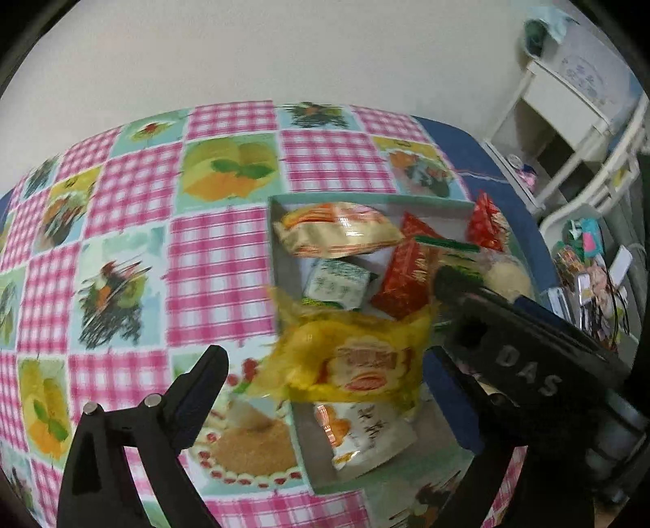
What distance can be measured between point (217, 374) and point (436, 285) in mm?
119

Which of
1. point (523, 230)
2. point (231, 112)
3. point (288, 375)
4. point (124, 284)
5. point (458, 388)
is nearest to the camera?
point (458, 388)

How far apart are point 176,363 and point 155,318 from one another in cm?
4.2

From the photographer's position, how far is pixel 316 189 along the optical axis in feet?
0.81

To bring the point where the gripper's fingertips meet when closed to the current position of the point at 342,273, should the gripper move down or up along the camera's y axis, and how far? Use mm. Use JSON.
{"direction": "up", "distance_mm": 39}

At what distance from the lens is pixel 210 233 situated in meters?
0.21

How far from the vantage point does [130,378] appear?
144 mm

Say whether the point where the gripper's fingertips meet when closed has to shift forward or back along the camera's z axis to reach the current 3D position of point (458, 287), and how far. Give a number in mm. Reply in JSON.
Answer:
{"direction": "back", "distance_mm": 23}

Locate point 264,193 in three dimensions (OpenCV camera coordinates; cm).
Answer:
(-5.9, -8.5, 23.5)

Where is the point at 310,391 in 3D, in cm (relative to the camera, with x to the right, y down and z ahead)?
(-0.7, 5.4, 11.3)

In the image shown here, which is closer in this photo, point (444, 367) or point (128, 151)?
point (444, 367)

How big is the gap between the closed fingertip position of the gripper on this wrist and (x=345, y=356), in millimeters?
20

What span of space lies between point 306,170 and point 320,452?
267mm

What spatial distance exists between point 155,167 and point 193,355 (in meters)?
0.22

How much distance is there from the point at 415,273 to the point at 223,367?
0.568 feet

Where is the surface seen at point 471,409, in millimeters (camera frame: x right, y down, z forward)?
(49, 44, 64)

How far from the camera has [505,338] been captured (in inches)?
2.64

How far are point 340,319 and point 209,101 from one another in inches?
14.67

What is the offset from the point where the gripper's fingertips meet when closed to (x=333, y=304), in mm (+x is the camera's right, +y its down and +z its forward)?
(7, -17, 41)

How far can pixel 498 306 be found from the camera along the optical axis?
0.07 metres

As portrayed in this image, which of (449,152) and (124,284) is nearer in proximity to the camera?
(124,284)

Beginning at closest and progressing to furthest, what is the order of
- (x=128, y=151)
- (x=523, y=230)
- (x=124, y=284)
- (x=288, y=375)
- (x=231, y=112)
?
(x=288, y=375), (x=124, y=284), (x=128, y=151), (x=231, y=112), (x=523, y=230)

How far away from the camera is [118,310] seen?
164 millimetres

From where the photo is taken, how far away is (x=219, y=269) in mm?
198

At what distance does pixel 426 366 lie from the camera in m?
0.10

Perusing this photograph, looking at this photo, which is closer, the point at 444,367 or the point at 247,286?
the point at 444,367

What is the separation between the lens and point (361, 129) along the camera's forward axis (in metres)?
0.31
